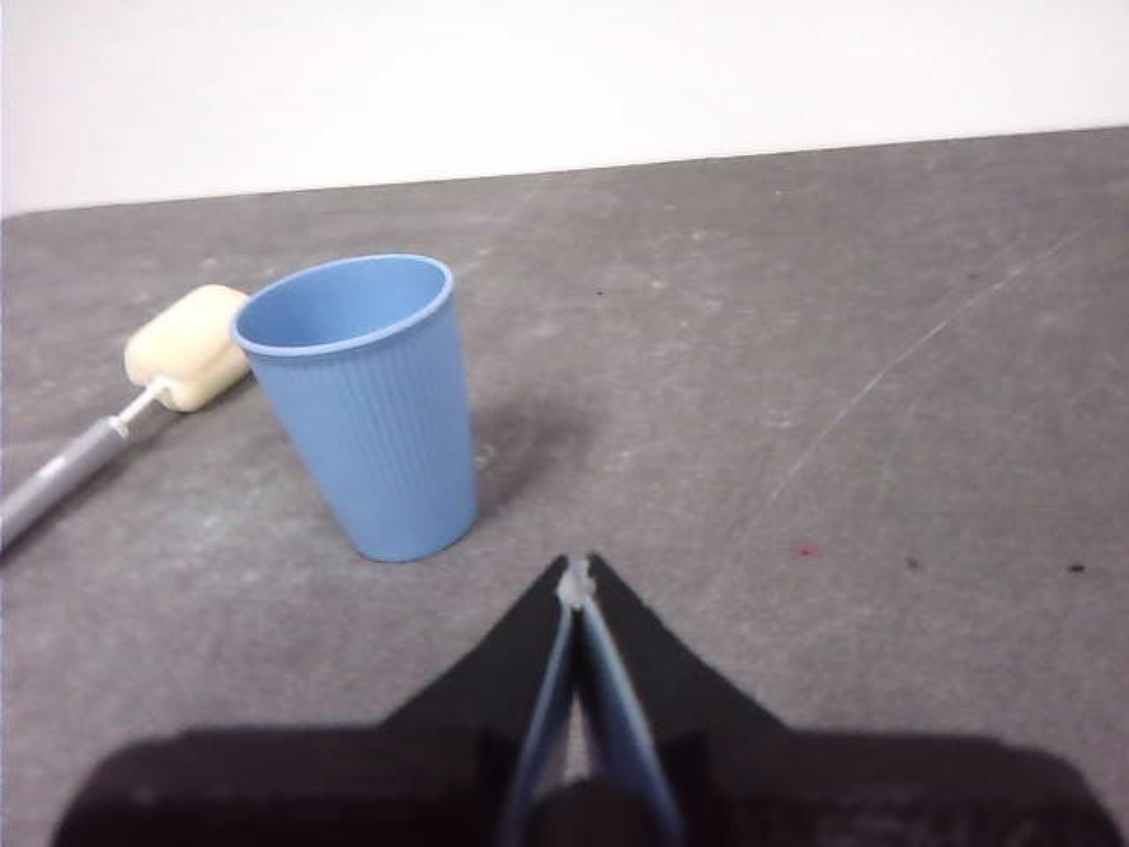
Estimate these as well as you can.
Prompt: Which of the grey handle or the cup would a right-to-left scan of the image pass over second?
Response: the grey handle

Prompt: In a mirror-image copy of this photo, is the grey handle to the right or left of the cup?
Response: right

